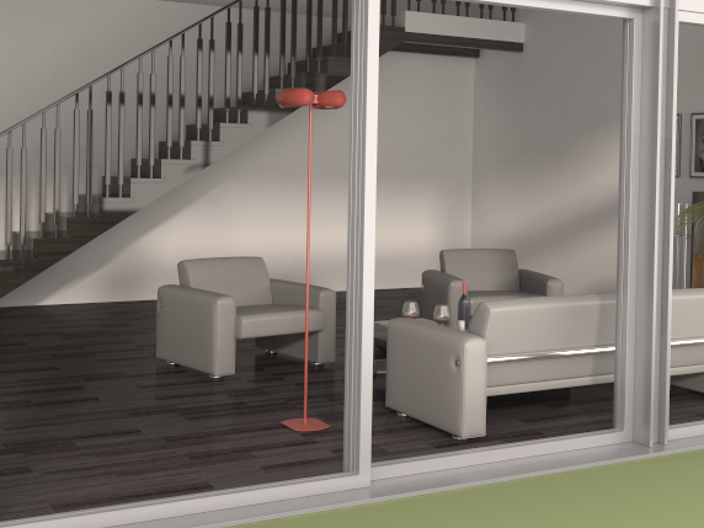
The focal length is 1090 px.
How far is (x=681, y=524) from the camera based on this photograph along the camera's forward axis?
431 cm

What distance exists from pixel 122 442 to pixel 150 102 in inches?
199

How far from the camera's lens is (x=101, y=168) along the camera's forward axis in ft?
35.7

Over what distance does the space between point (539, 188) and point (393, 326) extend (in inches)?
231

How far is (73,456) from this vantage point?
537 cm

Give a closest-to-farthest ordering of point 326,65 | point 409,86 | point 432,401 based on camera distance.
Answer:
point 432,401 < point 326,65 < point 409,86

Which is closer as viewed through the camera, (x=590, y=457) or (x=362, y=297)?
(x=362, y=297)

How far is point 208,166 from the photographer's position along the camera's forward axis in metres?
11.4

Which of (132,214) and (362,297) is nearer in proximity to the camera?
(362,297)

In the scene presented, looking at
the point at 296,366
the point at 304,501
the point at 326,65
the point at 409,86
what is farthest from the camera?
the point at 409,86

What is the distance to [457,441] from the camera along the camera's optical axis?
562 cm

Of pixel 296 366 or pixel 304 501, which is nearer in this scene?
pixel 304 501

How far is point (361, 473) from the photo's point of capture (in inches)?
187

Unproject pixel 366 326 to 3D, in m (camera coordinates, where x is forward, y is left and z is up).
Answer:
(4.70, -0.06, -0.27)

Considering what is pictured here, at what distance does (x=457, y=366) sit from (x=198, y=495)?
5.30 ft

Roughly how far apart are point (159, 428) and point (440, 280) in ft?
10.6

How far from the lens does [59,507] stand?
459 cm

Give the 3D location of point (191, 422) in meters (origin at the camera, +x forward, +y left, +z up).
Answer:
(6.03, 0.85, -0.84)

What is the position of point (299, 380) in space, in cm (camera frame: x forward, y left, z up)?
(716, 33, -75)

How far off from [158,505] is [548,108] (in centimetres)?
803

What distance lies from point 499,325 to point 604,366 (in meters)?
0.84

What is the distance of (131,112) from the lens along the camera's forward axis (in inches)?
432

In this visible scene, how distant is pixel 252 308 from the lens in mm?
7520
